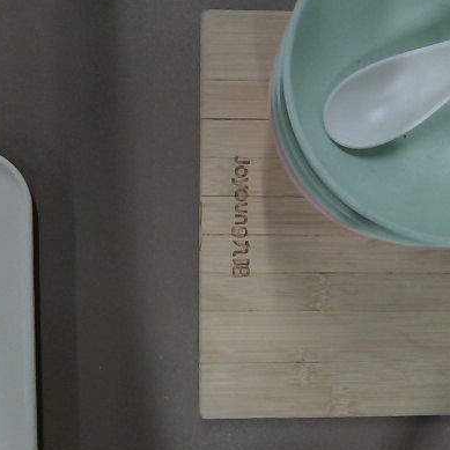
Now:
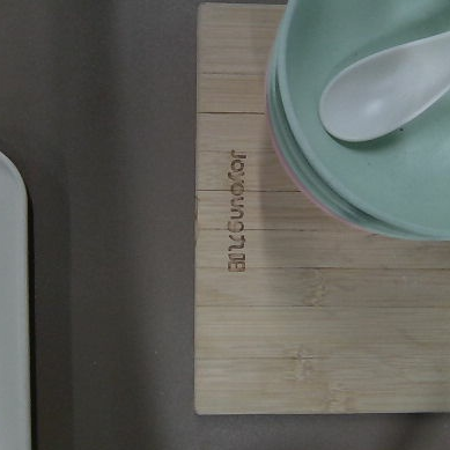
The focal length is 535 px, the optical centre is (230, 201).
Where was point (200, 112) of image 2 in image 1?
[204, 118]
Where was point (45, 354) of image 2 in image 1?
[51, 359]
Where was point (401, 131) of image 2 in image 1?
[405, 138]
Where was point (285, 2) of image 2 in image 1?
[289, 9]
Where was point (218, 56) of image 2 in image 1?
[221, 62]
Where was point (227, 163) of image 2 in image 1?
[231, 169]
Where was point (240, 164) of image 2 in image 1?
[244, 170]
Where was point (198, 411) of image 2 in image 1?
[203, 415]
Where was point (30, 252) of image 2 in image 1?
[35, 258]
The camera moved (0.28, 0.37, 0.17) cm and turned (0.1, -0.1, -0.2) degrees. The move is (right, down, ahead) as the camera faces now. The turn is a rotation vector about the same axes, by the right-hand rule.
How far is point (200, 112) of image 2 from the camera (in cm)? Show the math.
Match in image 1: (204, 118)
Lens distortion: small
With the camera's turn undone = (204, 118) rotated by (-0.1, 0.1, 0.2) degrees = (205, 119)
Disparity in y = 119 - 112 = 7 px, too small to triangulate
Depth ~ 30.7 cm
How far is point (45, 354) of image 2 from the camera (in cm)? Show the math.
Match in image 1: (51, 359)
Lens distortion: small
With the camera's turn undone = (51, 359) rotated by (-0.1, 0.1, 0.2) degrees = (51, 359)
Disparity in x = 51 - 45 = 6 px, too small to triangulate
Depth ~ 31.9 cm
